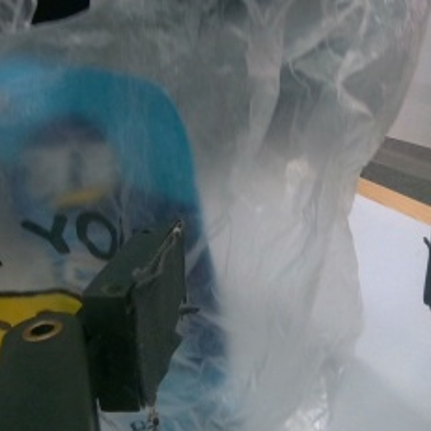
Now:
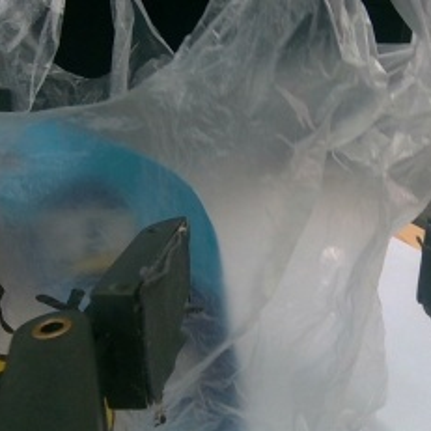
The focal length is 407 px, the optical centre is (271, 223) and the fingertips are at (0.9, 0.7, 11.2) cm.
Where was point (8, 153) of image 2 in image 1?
out of view
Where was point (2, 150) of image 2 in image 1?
out of view
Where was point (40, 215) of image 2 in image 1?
[24, 147]
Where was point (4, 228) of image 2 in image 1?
out of view
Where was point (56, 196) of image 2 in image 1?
[40, 127]
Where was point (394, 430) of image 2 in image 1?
[374, 365]
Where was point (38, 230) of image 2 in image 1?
[23, 162]
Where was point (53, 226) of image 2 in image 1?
[37, 160]
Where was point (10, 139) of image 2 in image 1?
out of view
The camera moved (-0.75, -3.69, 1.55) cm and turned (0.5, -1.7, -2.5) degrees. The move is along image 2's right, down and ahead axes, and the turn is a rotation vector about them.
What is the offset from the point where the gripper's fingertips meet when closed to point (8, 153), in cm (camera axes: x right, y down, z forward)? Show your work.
Match in image 1: out of view, so can't triangulate
Depth by eye ≈ 17.0 cm
Right of the camera = (x − centre x) × depth / focal length = (8 − 271) × 17.0 / 407 = -11.0 cm
Down from the camera = (y − centre y) × depth / focal length = (153 − 223) × 17.0 / 407 = -2.9 cm
Offset = (right, down, depth) − fingertips = (-11.0, -2.9, 17.0) − (0.9, 0.7, 11.2) = (-11.9, -3.6, 5.8) cm
If I closed now, would that point be between the fingertips? no
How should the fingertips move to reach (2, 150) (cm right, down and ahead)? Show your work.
Match in image 1: out of view, so can't triangulate
Depth by eye ≈ 16.9 cm
Right of the camera = (x − centre x) × depth / focal length = (2 − 271) × 16.9 / 407 = -11.2 cm
Down from the camera = (y − centre y) × depth / focal length = (150 − 223) × 16.9 / 407 = -3.0 cm
Offset = (right, down, depth) − fingertips = (-11.2, -3.0, 16.9) − (0.9, 0.7, 11.2) = (-12.1, -3.7, 5.7) cm
If I closed now, would that point be between the fingertips? no
